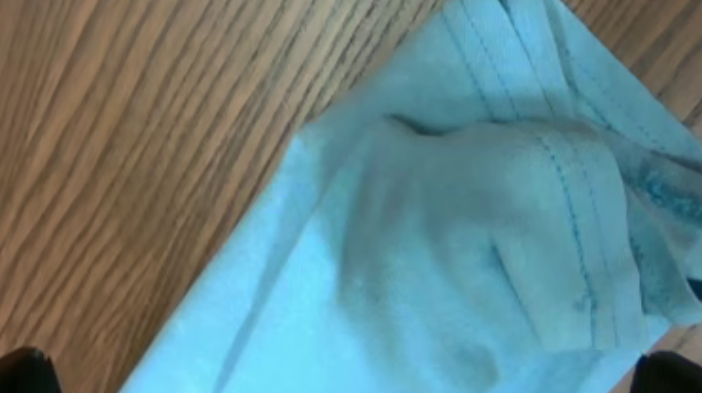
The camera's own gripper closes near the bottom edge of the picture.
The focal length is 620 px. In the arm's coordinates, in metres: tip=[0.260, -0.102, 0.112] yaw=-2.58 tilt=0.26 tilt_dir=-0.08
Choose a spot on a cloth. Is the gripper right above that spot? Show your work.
Cloth: pixel (496, 220)
Going straight down, the gripper lands at: (404, 209)
Offset right in the image ≈ 0.025 m
Offset up in the image ≈ 0.001 m
Image right, in the arm's axes = (cos(yaw), sin(yaw)) = (cos(-2.58), sin(-2.58)) = (-0.846, -0.533)
Image up, in the arm's axes = (-sin(yaw), cos(yaw)) = (0.533, -0.846)
Move = offset right × image right + offset up × image up = 0.025 × (-0.846, -0.533) + 0.001 × (0.533, -0.846) = (-0.021, -0.014) m
Goal = tip + move = (0.260, -0.102) + (-0.021, -0.014) = (0.239, -0.116) m
Length of the move = √((-0.021)² + (-0.014)²) = 0.025 m
Lined up (within 0.02 m)? 0.025 ≥ 0.02, so no
